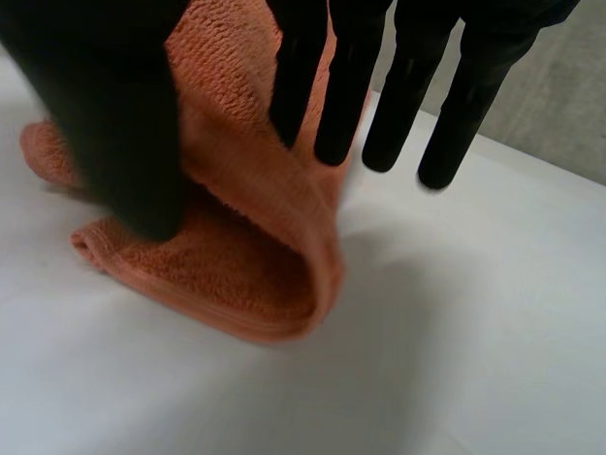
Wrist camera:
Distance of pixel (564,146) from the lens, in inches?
20.7 in
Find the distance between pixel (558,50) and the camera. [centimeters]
51.0 cm
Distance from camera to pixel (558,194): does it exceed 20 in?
no
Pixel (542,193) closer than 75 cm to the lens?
yes
